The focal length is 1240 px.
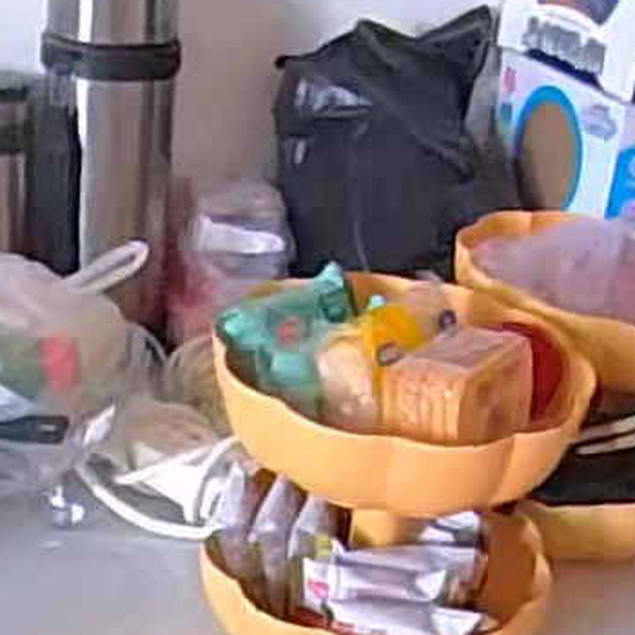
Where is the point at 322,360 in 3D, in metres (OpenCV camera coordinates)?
(0.002, 0.020, 0.584)

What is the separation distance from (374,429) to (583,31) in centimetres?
48.8

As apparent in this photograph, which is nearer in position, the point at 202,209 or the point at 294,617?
the point at 294,617

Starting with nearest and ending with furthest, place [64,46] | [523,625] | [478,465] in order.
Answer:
[478,465]
[523,625]
[64,46]

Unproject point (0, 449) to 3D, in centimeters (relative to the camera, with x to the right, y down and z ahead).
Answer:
(-16.5, 6.9, 64.6)

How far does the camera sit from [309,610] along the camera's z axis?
1.974ft

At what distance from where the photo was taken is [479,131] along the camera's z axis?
105.4cm

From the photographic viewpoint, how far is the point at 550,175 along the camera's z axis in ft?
3.428

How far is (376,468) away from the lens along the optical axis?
21.09 inches

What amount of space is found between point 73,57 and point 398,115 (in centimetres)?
23.6

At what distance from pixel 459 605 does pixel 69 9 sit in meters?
0.492

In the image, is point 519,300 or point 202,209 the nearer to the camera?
point 519,300

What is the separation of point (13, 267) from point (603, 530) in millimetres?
369

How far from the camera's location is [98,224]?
90.4 cm

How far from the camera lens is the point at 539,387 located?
630 mm

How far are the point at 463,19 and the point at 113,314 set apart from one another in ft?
1.465

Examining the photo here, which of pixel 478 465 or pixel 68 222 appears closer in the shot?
pixel 478 465

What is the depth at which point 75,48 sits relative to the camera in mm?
860

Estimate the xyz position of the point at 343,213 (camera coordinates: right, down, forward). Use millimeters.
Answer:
(19, -77, 923)

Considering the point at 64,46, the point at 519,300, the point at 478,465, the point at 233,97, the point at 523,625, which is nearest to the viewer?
the point at 478,465

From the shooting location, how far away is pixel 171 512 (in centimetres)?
75.2

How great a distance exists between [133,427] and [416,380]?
0.928 ft

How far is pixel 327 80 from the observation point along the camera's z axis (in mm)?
923
